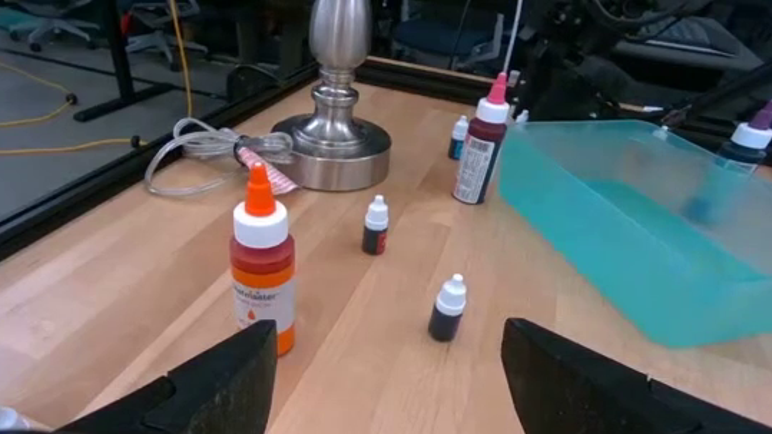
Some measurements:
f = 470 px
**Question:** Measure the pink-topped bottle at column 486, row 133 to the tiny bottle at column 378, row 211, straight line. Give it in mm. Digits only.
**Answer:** 135

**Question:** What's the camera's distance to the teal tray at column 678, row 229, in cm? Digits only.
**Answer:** 47.1

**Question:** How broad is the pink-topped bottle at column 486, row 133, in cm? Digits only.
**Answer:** 3.1

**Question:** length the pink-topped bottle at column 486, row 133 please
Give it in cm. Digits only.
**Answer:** 12.0

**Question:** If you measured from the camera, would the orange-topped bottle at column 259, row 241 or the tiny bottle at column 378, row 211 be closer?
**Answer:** orange-topped bottle

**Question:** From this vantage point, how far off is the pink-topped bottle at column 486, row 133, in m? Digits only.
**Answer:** 0.412

